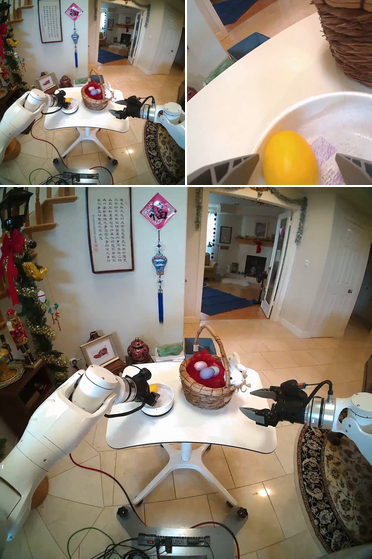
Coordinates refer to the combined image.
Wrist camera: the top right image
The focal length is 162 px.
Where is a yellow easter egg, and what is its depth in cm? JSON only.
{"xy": [289, 168], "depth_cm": 10.7}
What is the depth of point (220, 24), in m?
2.272
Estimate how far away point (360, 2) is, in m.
0.109
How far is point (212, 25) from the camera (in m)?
2.186
